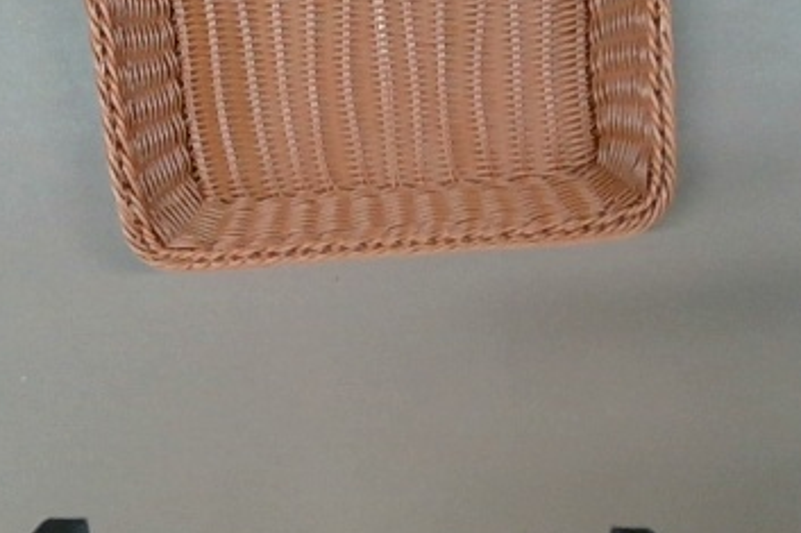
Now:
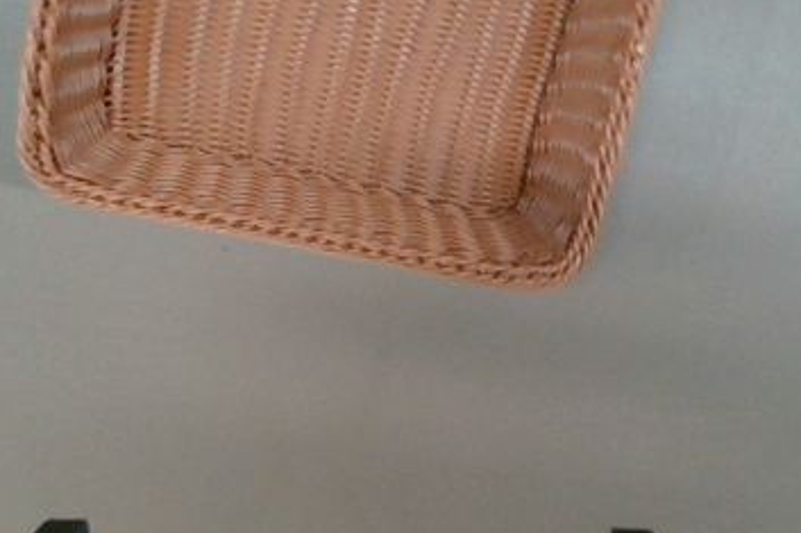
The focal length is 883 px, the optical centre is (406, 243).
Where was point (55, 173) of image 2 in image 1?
[160, 249]
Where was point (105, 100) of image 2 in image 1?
[194, 176]
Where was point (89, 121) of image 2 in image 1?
[184, 198]
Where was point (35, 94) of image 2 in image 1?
[125, 186]
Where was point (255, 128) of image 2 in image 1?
[328, 161]
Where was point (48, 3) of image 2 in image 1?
[114, 107]
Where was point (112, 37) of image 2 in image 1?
[183, 120]
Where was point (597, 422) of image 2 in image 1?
[757, 354]
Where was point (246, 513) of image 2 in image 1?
[429, 521]
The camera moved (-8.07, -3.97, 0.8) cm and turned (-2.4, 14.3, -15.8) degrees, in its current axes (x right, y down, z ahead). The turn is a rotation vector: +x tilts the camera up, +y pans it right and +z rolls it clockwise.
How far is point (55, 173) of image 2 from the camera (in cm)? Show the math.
Match in image 1: (160, 249)
Lens distortion: small
With the camera's turn undone = (160, 249) rotated by (2.4, -14.3, 15.8) degrees = (-85, 104)
Parallax in x = -85 − 55 = -140 px
Pixels from centre = -85 − 406 = -491 px
Depth = (focal length × move right − pixels from centre × move ahead) / parallax = (883 × (-8.07) − (-491) × 0.8) / (-140) = (-7125.81 − (-392.8)) / (-140) = -6733.01 / (-140) = 48.1 cm
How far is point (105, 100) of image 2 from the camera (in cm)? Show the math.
Match in image 1: (194, 176)
Lens distortion: small
With the camera's turn undone = (194, 176) rotated by (2.4, -14.3, 15.8) degrees = (-23, 37)
Parallax in x = -23 − 105 = -128 px
Pixels from centre = -23 − 406 = -429 px
Depth = (focal length × move right − pixels from centre × move ahead) / parallax = (883 × (-8.07) − (-429) × 0.8) / (-128) = (-7125.81 − (-343.2)) / (-128) = -6782.61 / (-128) = 53.0 cm
